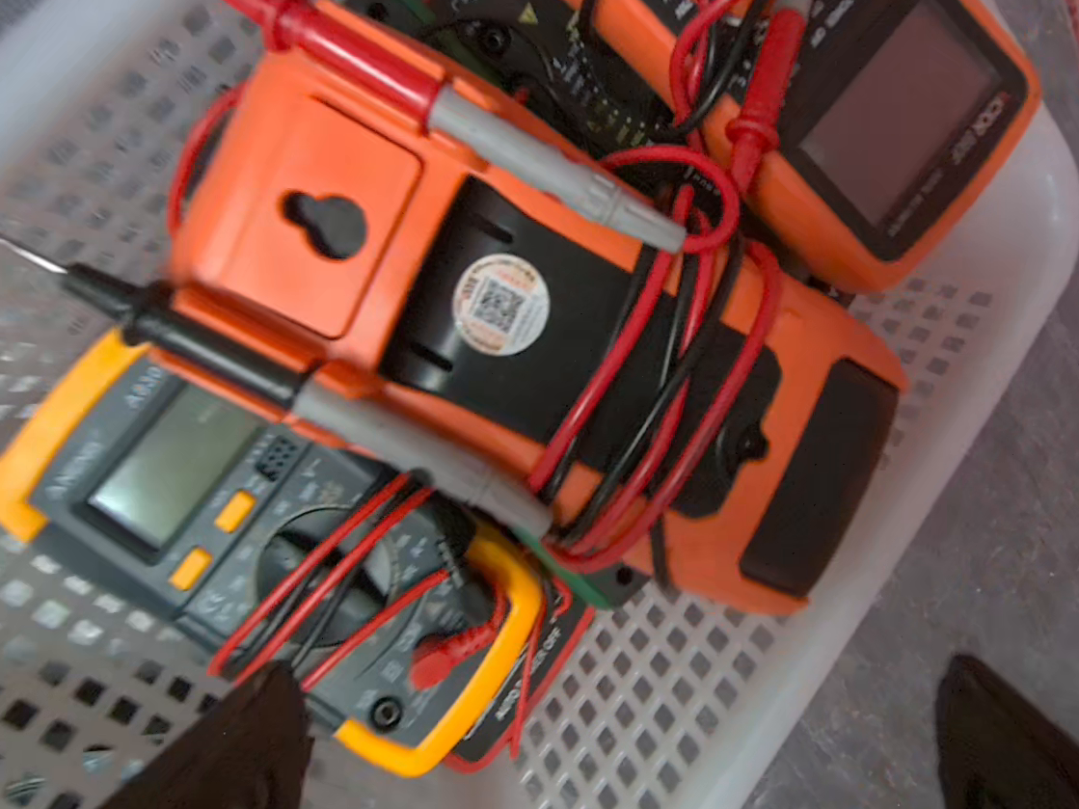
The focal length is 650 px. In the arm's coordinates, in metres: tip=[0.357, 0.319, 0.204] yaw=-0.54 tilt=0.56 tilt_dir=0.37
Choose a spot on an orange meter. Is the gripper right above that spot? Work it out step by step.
Orange meter: pixel (519, 325)
Spot straight below the gripper: (524, 556)
Error right in the picture ≈ -0.003 m
Error up in the picture ≈ 0.050 m
Picture right, in the arm's axes = (cos(yaw), sin(yaw)) = (cos(-0.54), sin(-0.54)) = (0.858, -0.514)
Picture up, in the arm's axes = (-sin(yaw), cos(yaw)) = (0.514, 0.858)
Move = error right × picture right + error up × picture up = -0.003 × (0.858, -0.514) + 0.050 × (0.514, 0.858) = (0.023, 0.044) m
New position = tip + move = (0.357, 0.319) + (0.023, 0.044) = (0.380, 0.363) m
Length of the move = √(0.023² + 0.044²) = 0.050 m
Lined up (within 0.02 m)? 0.050 ≥ 0.02, so no
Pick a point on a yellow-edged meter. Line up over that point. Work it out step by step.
Yellow-edged meter: pixel (257, 535)
Spot straight below the gripper: (524, 556)
Error right in the picture ≈ -0.062 m
Error up in the picture ≈ -0.003 m
Picture right, in the arm's axes = (cos(yaw), sin(yaw)) = (cos(-0.54), sin(-0.54)) = (0.858, -0.514)
Picture up, in the arm's axes = (-sin(yaw), cos(yaw)) = (0.514, 0.858)
Move = error right × picture right + error up × picture up = -0.062 × (0.858, -0.514) + (-0.003) × (0.514, 0.858) = (-0.055, 0.029) m
New position = tip + move = (0.357, 0.319) + (-0.055, 0.029) = (0.302, 0.348) m
Length of the move = √((-0.055)² + 0.029²) = 0.062 m
Lined up before moving (within 0.02 m)? 0.062 ≥ 0.02, so no
